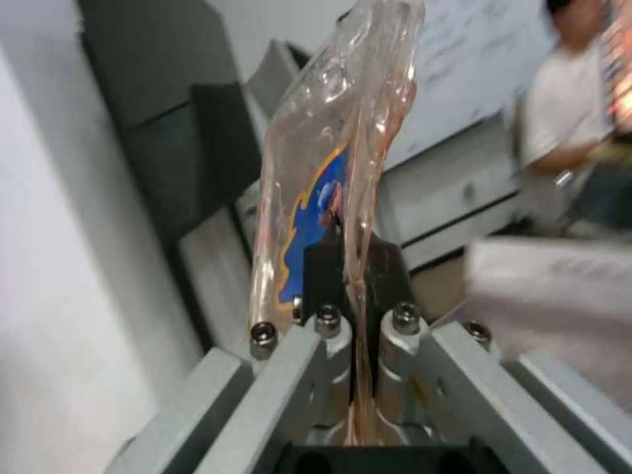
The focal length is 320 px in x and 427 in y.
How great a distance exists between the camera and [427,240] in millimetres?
2915

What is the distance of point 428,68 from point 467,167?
75.4 centimetres

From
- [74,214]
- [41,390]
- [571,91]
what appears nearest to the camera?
[74,214]

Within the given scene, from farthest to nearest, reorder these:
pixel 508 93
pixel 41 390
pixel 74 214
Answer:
pixel 508 93 → pixel 41 390 → pixel 74 214

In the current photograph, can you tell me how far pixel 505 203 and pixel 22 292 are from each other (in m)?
3.179

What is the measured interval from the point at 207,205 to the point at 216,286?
0.245m

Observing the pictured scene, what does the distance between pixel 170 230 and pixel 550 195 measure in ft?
6.003

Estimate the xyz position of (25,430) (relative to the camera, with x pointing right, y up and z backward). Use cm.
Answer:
(-76.8, -38.2, -85.4)

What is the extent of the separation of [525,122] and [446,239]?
1.289 metres

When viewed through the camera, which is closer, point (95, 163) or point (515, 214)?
point (95, 163)

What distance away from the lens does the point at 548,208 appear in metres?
1.699

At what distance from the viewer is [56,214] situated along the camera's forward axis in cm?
69.8

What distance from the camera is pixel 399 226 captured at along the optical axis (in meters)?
2.953

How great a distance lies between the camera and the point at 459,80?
2566 millimetres

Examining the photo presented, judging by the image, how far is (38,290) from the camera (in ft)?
2.474

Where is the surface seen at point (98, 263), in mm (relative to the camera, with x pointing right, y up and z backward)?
(-485, -41, -717)

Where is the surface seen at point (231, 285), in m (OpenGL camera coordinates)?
(-0.313, -0.133, -1.205)

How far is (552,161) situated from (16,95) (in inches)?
80.46

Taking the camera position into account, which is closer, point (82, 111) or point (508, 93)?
point (82, 111)

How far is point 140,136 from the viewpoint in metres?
0.760

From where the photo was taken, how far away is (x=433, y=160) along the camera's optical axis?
2.819m

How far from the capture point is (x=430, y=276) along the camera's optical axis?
2.800 metres

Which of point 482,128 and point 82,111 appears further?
point 482,128
